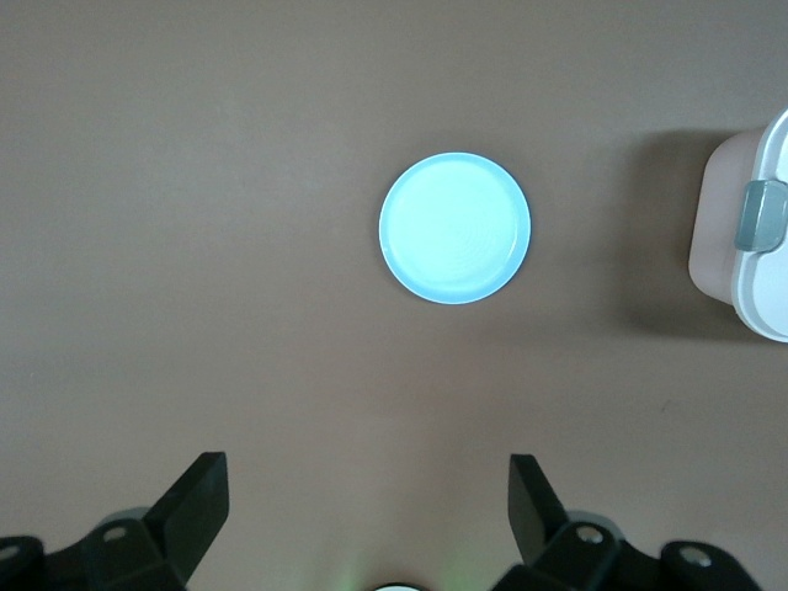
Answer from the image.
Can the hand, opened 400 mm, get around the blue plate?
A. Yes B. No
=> A
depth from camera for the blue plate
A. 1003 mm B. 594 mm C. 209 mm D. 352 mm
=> B
